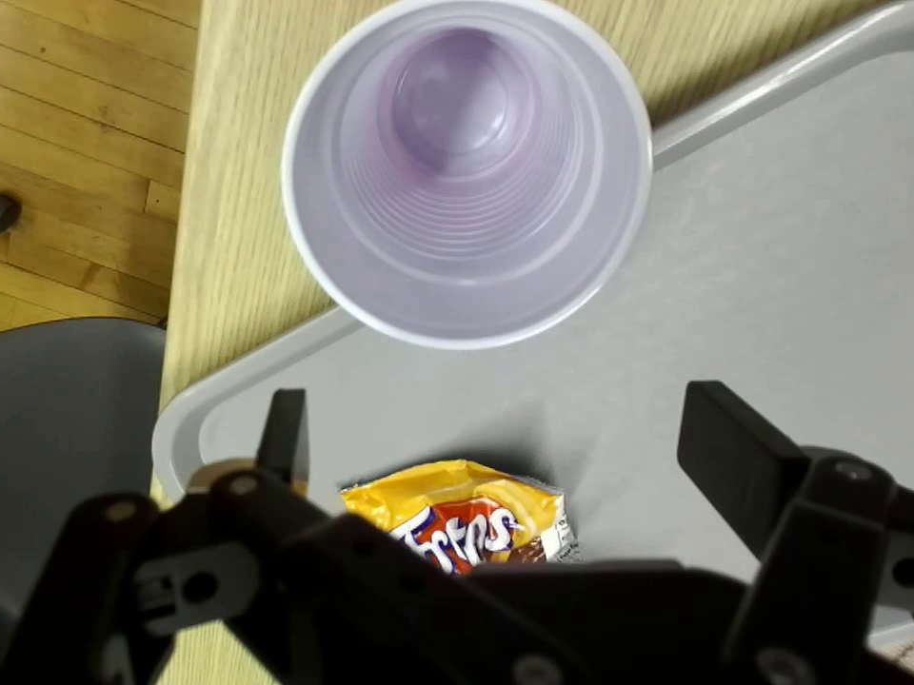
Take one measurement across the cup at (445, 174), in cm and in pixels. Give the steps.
Actual size: about 9.2 cm
Edges: (282, 174), (650, 174)
Size in pixels = 650 - 282 = 368 px
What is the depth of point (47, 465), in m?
0.78
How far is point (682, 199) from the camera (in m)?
0.28
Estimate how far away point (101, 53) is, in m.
1.00
